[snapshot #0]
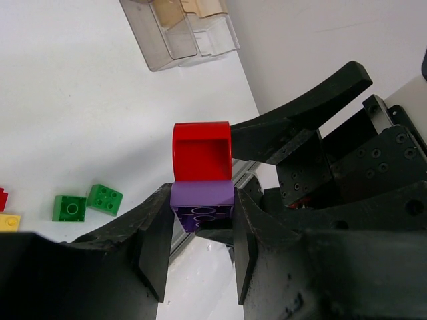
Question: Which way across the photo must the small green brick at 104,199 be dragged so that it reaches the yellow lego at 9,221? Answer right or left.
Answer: left

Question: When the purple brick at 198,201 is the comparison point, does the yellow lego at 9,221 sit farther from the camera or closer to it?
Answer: farther

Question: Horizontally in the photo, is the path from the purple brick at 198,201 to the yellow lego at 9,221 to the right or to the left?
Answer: left

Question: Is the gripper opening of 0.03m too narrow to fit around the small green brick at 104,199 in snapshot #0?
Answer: yep

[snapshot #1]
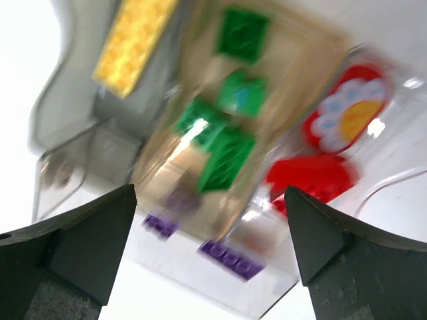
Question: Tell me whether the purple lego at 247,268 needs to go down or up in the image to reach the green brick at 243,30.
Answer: up

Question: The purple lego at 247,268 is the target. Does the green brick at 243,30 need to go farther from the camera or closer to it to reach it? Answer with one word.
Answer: farther

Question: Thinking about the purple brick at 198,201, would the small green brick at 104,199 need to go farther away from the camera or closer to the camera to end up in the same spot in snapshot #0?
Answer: closer

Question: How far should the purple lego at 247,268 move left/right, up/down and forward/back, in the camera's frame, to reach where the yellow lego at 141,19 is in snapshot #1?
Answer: 0.087m to the left, 0.218m up, 0.076m back

